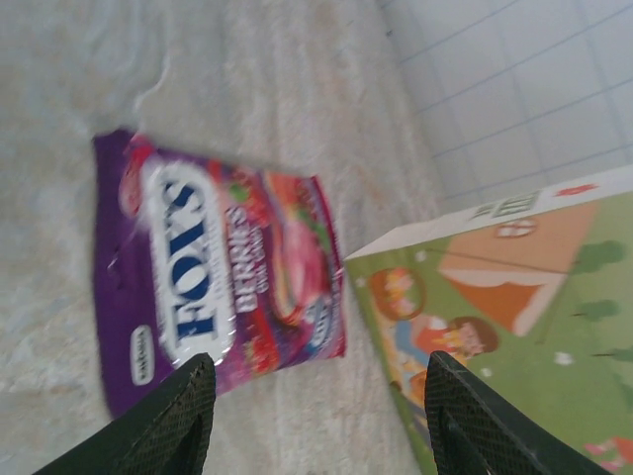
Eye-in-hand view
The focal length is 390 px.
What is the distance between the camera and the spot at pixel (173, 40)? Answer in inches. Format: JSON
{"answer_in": 9.4}
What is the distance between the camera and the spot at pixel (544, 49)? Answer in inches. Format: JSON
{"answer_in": 18.6}
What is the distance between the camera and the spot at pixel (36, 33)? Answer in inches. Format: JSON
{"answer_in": 7.1}
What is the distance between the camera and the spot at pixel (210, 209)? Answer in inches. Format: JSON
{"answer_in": 7.5}
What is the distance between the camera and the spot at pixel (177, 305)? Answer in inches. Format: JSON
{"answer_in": 6.7}
